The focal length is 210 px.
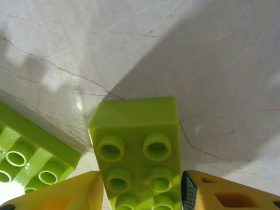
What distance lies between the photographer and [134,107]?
8.2 centimetres

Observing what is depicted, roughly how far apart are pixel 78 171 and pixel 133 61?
0.068 metres

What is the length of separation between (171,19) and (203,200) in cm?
6.0

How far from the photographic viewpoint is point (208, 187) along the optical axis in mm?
73

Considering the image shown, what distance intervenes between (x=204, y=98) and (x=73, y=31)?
56 mm

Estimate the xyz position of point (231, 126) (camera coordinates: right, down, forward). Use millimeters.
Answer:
(39, 9, 91)

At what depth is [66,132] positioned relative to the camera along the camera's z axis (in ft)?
0.327

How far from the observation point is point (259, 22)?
7.0 cm

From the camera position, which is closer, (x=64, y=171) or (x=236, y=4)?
(x=236, y=4)

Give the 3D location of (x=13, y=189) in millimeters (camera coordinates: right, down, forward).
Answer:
(-75, 50, 125)

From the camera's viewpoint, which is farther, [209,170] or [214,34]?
[209,170]

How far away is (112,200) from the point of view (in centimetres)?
8.9

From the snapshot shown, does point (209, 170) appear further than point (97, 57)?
Yes

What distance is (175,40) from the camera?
2.96 inches

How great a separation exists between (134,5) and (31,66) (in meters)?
0.048

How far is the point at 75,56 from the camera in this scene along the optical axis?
8.1 centimetres

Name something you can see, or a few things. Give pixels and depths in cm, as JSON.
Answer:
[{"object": "lime brick", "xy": [137, 134], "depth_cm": 7.3}]

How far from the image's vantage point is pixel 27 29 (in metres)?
0.077
